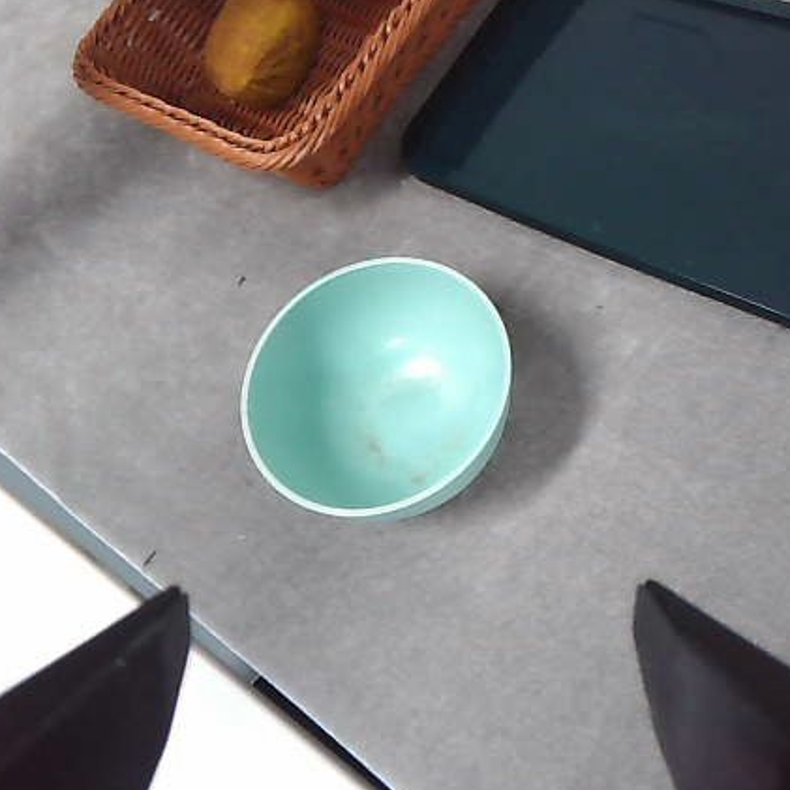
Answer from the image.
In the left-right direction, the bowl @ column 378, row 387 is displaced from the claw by 1.7 centimeters to the left.
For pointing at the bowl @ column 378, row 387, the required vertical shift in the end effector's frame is down.
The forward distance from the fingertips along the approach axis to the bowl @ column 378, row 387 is 28.8 centimeters.
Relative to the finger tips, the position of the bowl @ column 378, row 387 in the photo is higher.
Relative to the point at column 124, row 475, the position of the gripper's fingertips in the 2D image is lower.
